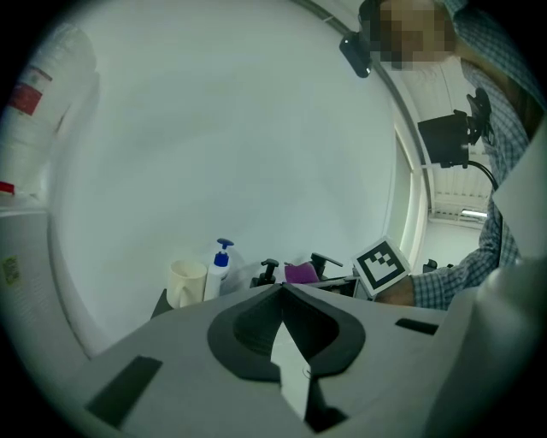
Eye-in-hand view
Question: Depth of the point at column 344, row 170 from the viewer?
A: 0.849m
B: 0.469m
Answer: B: 0.469m

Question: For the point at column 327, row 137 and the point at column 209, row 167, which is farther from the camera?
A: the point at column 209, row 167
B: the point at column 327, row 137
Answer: B: the point at column 327, row 137

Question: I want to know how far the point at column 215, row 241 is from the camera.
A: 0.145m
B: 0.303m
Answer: B: 0.303m

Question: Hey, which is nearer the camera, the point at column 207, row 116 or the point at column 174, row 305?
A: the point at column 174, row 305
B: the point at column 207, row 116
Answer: A: the point at column 174, row 305

